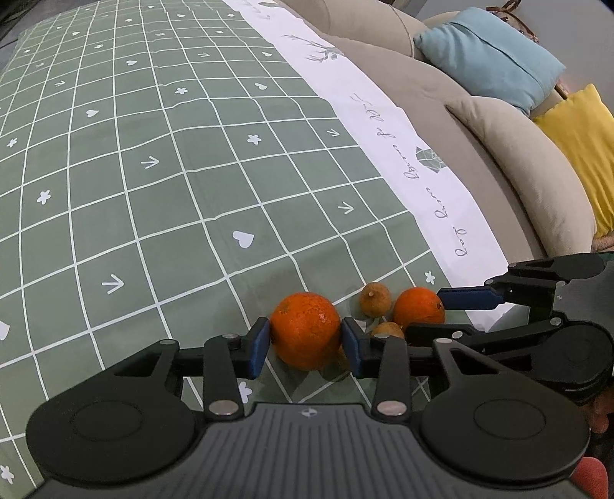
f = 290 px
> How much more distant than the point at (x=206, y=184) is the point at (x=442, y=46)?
43.0 cm.
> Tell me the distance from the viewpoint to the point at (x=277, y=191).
22.9 cm.
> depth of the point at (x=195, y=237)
18.6 cm.
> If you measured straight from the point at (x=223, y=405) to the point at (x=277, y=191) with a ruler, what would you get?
19.0 cm.
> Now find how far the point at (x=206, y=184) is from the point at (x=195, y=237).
4.8 cm.
